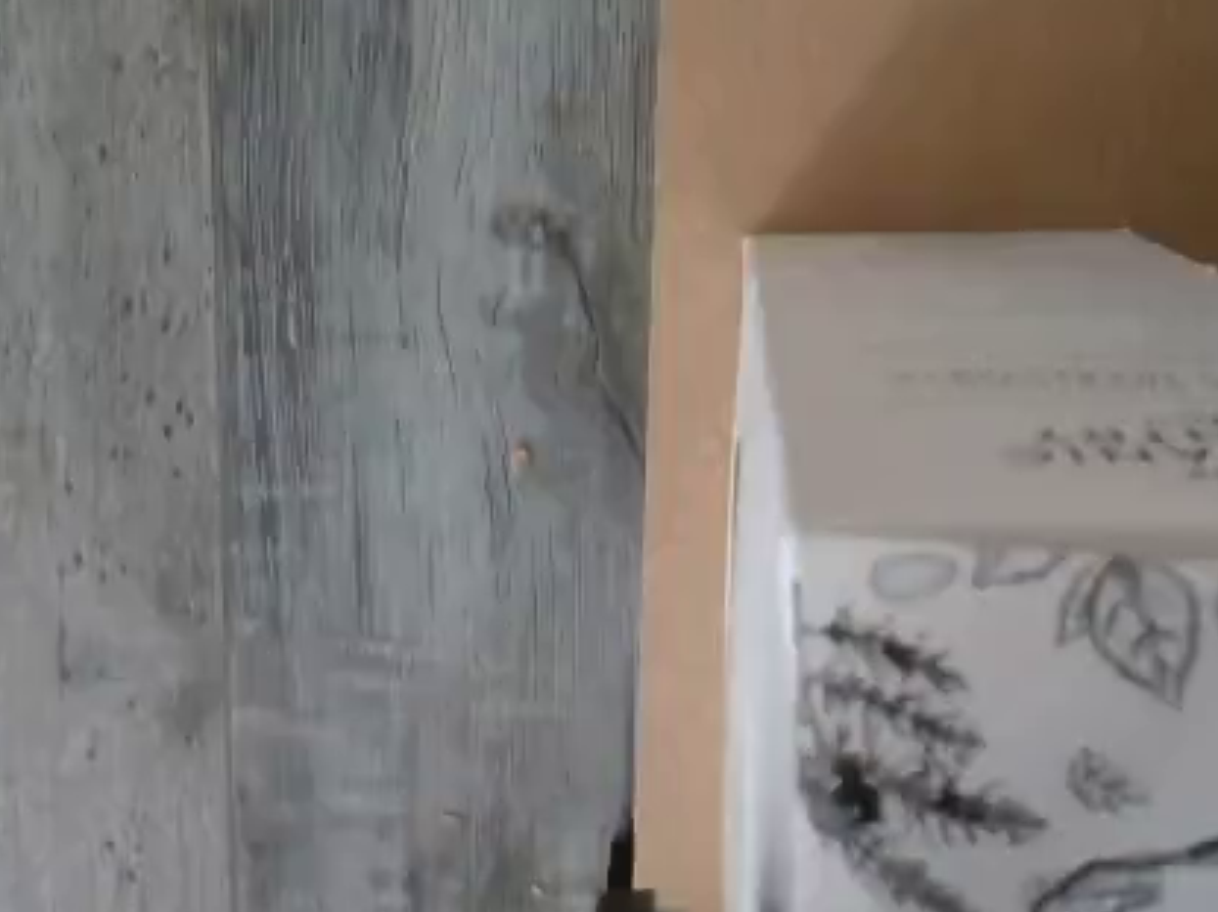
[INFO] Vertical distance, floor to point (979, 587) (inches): 10.1
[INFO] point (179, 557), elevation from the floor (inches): 0.0
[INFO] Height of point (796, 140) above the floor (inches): 2.8
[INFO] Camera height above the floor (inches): 14.4
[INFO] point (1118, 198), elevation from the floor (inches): 2.9
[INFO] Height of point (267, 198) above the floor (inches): 0.0
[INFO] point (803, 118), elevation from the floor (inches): 2.8
